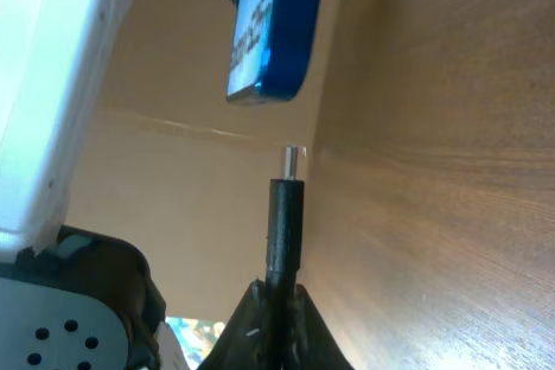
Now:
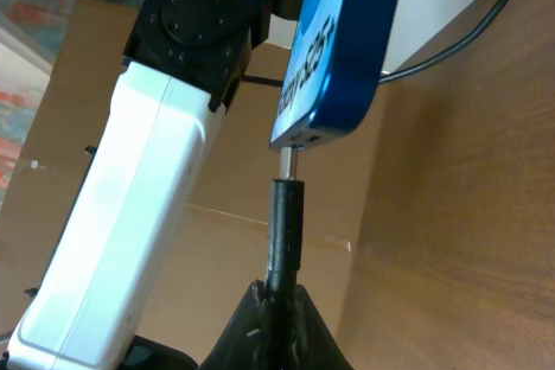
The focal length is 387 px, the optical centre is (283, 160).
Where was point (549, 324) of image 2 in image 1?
[506, 192]
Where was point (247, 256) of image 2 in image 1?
[199, 167]
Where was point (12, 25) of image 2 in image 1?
out of view
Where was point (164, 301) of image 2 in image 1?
[115, 219]
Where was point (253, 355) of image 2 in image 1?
on the gripper
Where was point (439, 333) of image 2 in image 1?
[395, 220]
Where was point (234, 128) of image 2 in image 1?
[173, 29]
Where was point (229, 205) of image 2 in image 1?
[175, 115]
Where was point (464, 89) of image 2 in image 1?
out of view
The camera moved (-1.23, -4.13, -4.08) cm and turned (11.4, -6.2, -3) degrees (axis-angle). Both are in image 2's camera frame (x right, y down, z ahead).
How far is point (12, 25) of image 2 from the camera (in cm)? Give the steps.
In image 1: out of view, so can't triangulate
Depth by eye ≈ 140.7 cm
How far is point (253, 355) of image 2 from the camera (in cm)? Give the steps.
In image 1: it moves with the camera, so can't triangulate
Depth by eye ≈ 6.1 cm
